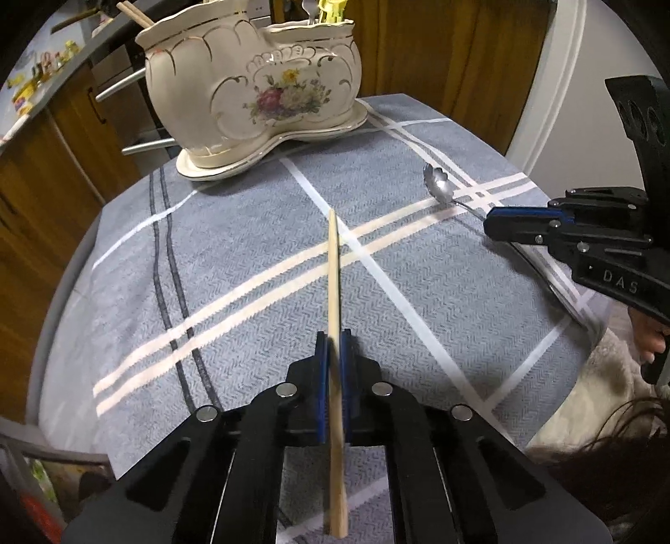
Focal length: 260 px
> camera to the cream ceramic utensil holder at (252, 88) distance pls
13.3 cm.
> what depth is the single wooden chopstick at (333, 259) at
15.3 cm.
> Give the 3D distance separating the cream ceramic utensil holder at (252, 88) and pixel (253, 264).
12.1 cm.
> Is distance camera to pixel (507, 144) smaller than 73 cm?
Yes.
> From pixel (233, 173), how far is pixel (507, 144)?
46.9 cm.
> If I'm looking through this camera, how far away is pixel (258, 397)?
7.4 cm.
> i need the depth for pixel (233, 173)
18.4 cm.
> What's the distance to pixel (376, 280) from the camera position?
14.7 cm.
